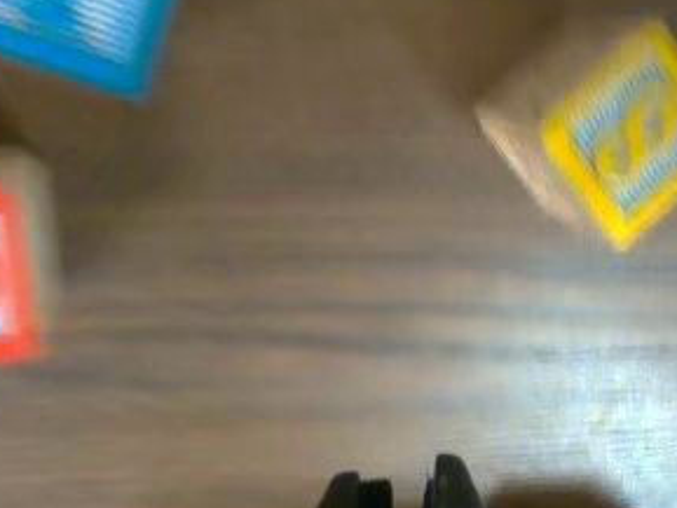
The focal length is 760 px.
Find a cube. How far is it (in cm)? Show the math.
Location: (603, 125)
Opposite edges: (547, 50), (675, 202)
Apparent size = √((675 − 547)² + (202 − 50)²) = 199 px
True size ≈ 4.0 cm
Depth = focal length × true size / apparent size = 760 × 4.0 / 199 = 15.3 cm
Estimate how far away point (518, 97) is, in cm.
15.4
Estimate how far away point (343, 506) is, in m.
0.08
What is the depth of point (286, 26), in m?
0.15
